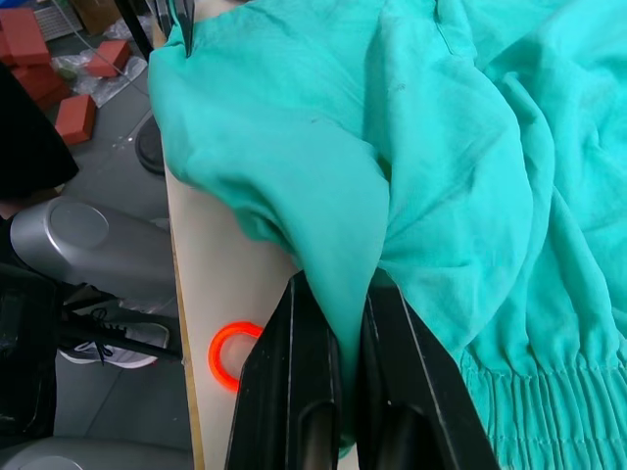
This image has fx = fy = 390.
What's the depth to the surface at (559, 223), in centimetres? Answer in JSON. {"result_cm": 12.4}
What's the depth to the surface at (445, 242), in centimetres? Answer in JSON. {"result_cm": 10.1}
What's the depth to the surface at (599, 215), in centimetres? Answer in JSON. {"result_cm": 13.5}
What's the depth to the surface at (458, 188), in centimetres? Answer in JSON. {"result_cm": 10.8}
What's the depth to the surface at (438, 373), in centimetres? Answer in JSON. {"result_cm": 6.1}
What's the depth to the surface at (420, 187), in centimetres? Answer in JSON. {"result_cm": 10.8}
